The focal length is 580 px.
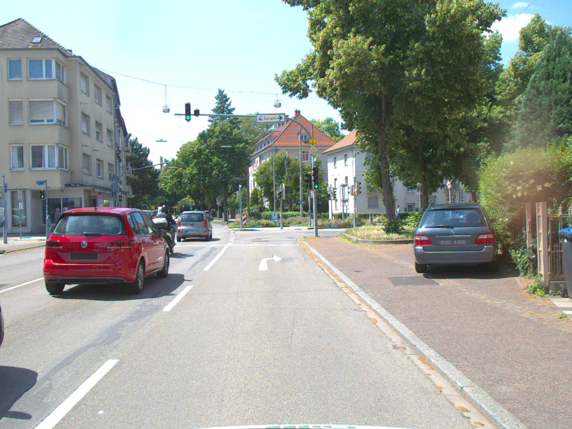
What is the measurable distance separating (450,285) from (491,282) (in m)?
0.89

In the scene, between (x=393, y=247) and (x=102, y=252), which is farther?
(x=393, y=247)

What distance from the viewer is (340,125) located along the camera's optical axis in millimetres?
27855

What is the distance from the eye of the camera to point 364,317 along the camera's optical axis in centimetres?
851

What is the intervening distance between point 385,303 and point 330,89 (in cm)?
1307

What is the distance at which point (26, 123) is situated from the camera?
39.5 meters

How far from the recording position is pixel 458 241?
39.5 ft

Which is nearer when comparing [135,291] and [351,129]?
[135,291]

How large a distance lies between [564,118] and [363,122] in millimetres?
9784

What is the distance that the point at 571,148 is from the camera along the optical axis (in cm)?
1217

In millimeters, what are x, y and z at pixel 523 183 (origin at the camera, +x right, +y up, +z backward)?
(4895, 604, -11957)

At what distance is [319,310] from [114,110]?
163 ft

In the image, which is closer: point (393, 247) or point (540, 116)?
point (540, 116)

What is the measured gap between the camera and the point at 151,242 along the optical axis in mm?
11687

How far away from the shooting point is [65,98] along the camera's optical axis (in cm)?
4127

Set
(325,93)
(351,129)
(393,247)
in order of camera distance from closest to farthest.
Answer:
(393,247) < (325,93) < (351,129)

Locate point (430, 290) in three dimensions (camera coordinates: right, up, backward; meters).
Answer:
(2.68, -1.33, -10.71)

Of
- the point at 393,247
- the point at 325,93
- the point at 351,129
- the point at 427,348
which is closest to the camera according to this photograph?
the point at 427,348

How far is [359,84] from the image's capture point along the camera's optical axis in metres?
22.9

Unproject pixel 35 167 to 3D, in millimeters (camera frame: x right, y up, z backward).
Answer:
(-18367, 3251, -42128)

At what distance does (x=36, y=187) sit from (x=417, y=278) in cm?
3395

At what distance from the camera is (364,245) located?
21740 millimetres

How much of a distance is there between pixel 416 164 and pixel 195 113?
1216 cm
